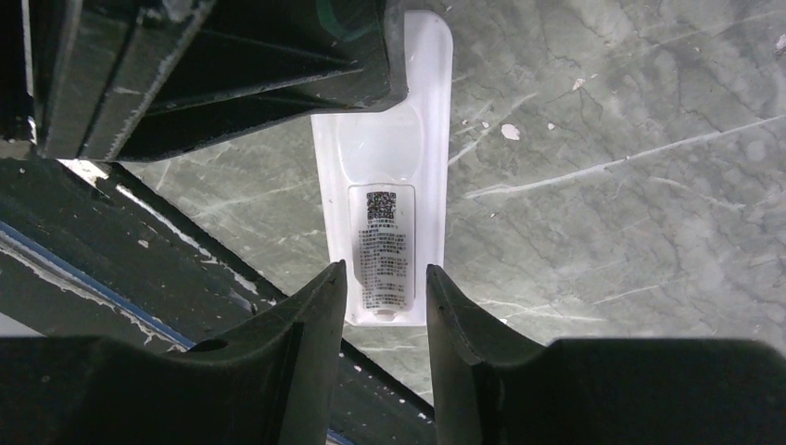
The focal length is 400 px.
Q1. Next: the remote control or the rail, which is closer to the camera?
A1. remote control

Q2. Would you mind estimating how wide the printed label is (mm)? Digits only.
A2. 24

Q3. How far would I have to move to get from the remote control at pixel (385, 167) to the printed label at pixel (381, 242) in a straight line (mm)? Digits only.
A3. 29

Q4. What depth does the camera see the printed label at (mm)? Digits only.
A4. 153

